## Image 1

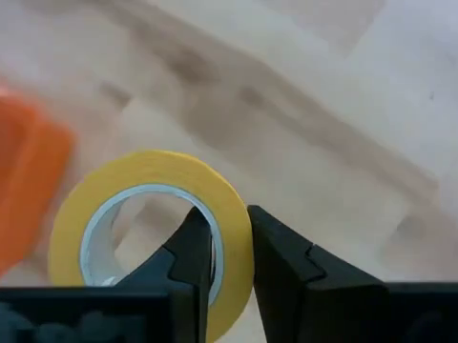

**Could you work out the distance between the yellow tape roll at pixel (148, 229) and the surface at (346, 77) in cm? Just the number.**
15.2

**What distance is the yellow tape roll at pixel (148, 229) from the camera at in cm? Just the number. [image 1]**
19.4

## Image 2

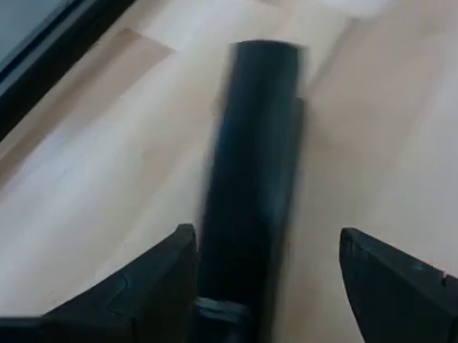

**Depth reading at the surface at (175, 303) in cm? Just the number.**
8.2

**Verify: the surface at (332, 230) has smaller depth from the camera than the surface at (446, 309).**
No.

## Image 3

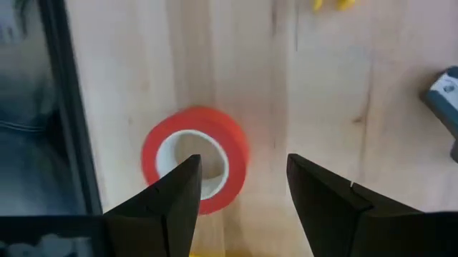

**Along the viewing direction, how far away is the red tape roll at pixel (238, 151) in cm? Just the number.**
12.7

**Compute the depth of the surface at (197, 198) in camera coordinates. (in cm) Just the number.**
9.3

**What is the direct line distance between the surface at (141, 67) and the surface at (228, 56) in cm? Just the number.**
5.7

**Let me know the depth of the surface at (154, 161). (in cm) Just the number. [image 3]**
13.6

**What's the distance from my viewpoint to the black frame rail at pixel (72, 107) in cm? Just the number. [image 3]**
16.1

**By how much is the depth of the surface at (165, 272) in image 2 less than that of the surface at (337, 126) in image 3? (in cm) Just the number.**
6.0

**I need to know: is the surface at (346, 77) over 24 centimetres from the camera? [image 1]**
No.

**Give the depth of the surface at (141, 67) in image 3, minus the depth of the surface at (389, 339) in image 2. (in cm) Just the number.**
6.9

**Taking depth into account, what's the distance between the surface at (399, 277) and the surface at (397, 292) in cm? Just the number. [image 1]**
17.5

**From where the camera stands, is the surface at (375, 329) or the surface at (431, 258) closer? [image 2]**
surface at (375, 329)

